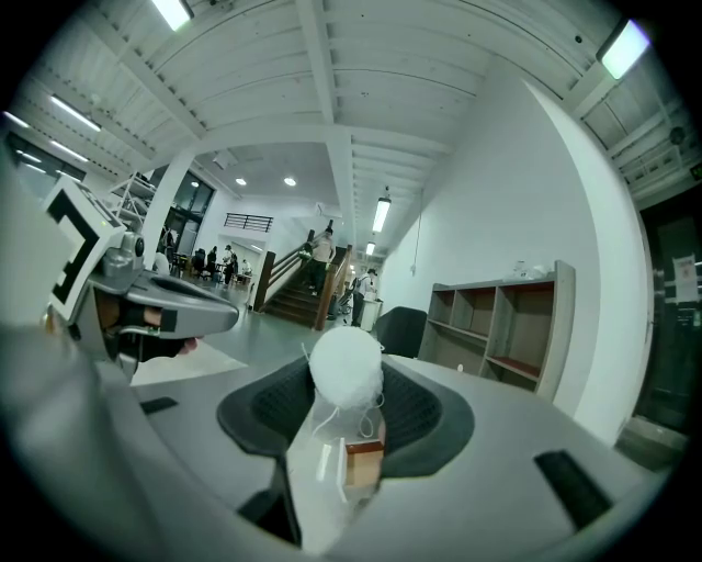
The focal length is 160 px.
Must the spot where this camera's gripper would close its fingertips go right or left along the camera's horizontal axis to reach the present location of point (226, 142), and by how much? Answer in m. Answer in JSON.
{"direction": "left", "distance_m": 1.592}

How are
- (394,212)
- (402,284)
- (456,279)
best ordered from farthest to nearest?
1. (394,212)
2. (402,284)
3. (456,279)

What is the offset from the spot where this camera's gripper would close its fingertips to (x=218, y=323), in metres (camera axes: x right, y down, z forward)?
(-0.112, -0.010, 0.019)

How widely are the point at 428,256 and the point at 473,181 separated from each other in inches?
34.88

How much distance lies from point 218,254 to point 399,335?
751.6cm

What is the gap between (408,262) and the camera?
2.42 metres

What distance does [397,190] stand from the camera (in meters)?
2.44

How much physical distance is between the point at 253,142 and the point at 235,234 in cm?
580.7

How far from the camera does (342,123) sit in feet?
4.19

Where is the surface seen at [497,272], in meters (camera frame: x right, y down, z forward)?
(0.728, -0.017, 0.648)

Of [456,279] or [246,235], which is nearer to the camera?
[456,279]

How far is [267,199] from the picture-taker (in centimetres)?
602.3

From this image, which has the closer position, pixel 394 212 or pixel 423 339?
pixel 423 339

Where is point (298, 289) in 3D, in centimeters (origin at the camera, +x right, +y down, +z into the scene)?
(-123.0, 32.1, 395.3)

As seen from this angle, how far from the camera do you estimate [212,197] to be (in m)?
5.67

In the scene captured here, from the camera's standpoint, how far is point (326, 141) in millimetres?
1489

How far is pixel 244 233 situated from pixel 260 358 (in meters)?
6.32

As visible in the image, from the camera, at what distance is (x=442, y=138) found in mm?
1223

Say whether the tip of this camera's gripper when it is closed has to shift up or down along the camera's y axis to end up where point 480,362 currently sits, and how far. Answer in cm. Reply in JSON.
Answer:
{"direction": "down", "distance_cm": 36.1}

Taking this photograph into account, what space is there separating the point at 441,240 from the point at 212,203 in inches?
335.30

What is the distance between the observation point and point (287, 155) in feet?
12.73

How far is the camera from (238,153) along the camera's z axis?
12.806ft

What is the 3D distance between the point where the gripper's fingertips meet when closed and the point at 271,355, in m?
1.91

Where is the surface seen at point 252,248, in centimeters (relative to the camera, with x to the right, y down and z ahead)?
(-387.9, -111.4, 607.9)

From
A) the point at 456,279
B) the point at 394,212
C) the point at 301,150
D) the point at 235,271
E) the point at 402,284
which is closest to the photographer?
the point at 456,279

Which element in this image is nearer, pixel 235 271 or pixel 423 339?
pixel 423 339

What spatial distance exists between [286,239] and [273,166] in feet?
9.06
